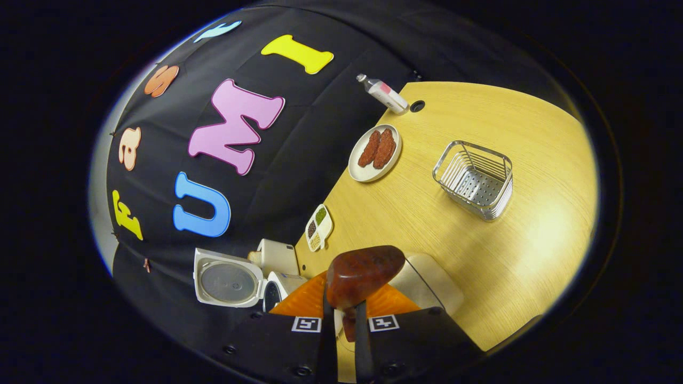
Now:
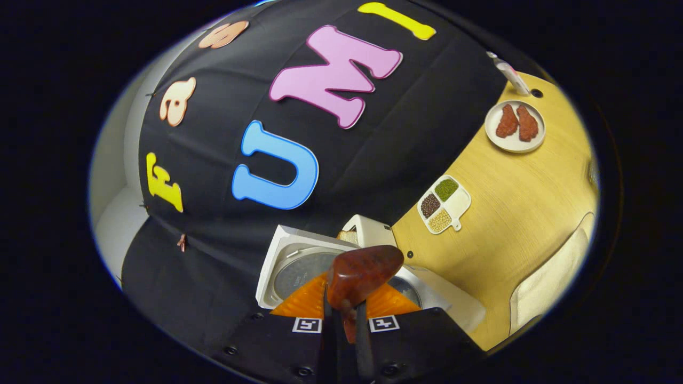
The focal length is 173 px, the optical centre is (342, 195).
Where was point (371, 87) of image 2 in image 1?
[258, 138]
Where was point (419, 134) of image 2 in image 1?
[299, 172]
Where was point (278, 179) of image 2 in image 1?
[204, 215]
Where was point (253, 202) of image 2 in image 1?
[190, 232]
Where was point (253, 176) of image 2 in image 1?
[186, 213]
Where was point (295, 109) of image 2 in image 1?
[207, 161]
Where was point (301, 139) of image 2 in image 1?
[214, 185]
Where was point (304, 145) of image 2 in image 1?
[217, 189]
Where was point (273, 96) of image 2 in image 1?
[190, 152]
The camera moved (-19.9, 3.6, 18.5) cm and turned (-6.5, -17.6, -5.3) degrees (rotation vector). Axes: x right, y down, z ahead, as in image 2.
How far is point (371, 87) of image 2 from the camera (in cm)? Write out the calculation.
Match in image 1: (258, 138)
Lens distortion: too large to triangulate
Depth by eye: about 40.4 cm
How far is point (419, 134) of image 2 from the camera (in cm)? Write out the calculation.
Match in image 1: (299, 172)
Lens distortion: too large to triangulate
Depth by eye: about 48.7 cm
